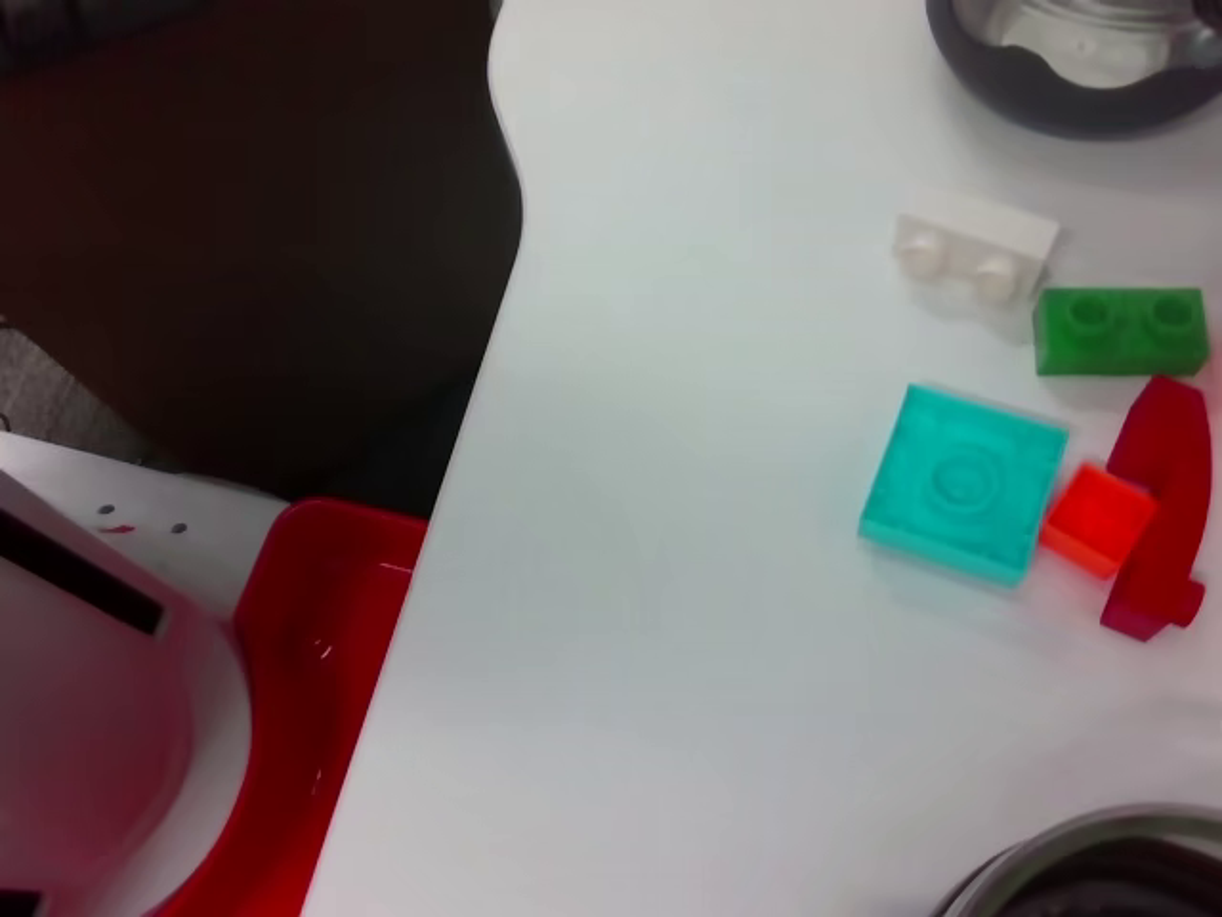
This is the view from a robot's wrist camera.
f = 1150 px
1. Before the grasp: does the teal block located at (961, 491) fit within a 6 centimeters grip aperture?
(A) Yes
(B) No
A
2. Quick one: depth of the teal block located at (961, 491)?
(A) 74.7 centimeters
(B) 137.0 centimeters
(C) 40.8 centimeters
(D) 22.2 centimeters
D
